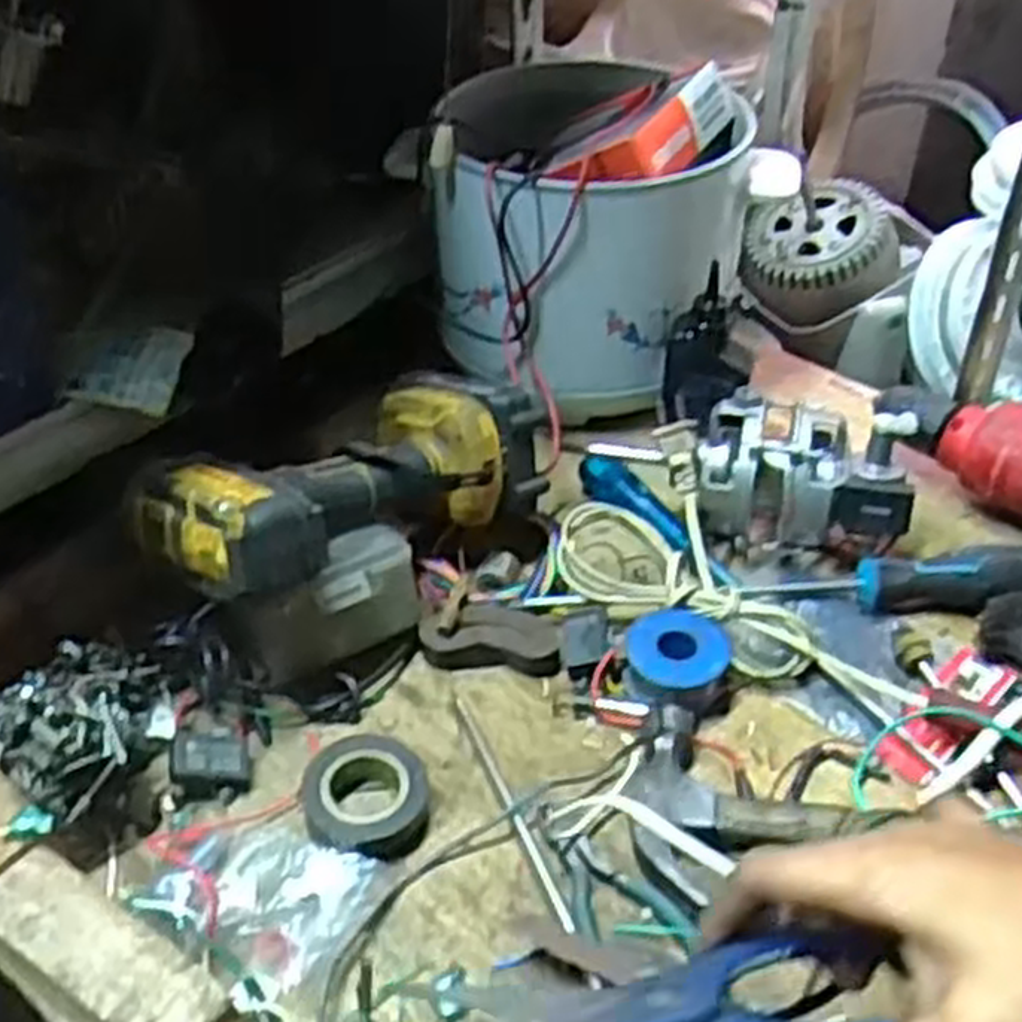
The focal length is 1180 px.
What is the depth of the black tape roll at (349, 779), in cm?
57.2
